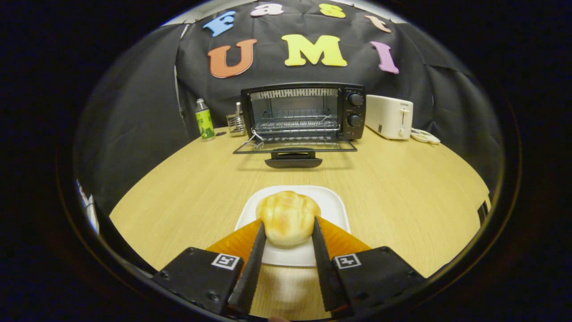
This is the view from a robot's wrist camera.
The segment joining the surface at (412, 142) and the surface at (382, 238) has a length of 462 mm.
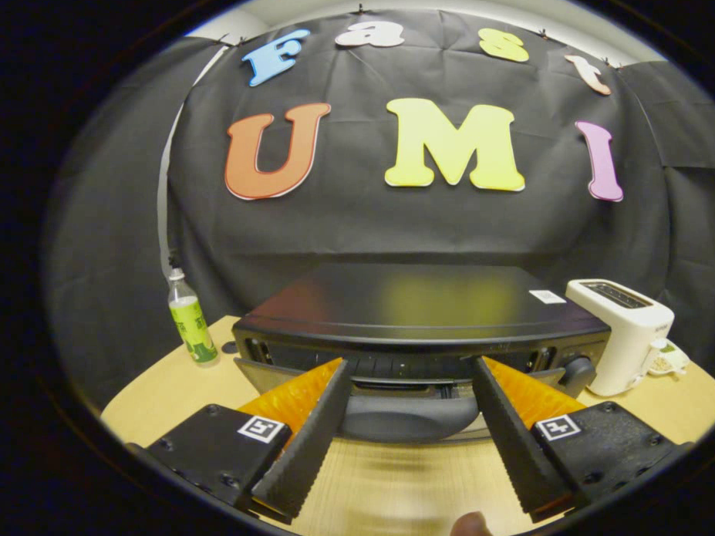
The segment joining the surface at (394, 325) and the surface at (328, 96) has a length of 720 mm.
